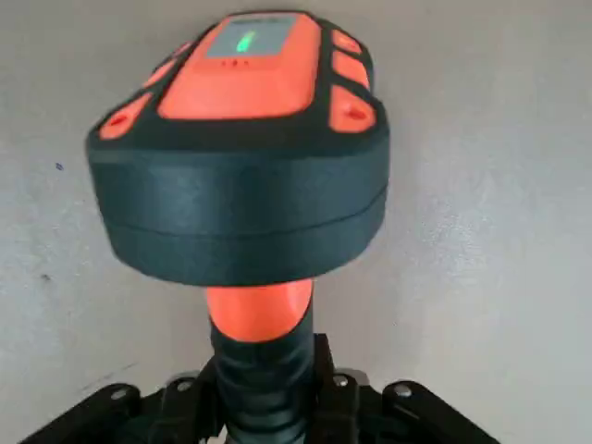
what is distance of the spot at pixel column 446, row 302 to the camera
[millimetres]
~181mm.
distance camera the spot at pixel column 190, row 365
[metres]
~0.190m.
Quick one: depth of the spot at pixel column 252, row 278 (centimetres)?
~7.0cm.
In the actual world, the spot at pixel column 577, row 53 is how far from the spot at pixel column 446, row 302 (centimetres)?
~12.0cm.
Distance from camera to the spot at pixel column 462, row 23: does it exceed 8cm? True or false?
True.
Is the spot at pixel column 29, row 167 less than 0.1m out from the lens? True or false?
False.
